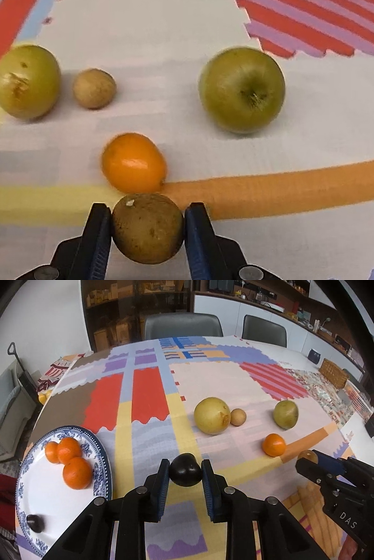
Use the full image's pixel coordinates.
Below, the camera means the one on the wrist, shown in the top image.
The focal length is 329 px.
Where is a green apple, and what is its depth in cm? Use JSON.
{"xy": [241, 90], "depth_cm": 16.1}
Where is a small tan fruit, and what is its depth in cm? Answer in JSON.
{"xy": [93, 89], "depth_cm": 20.1}
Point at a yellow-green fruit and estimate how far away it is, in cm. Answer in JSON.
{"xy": [27, 82], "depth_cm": 18.5}
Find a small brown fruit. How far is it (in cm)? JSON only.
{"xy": [146, 228], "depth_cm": 10.4}
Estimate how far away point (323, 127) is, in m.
0.183
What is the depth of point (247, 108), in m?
0.163
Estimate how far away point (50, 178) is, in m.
0.184
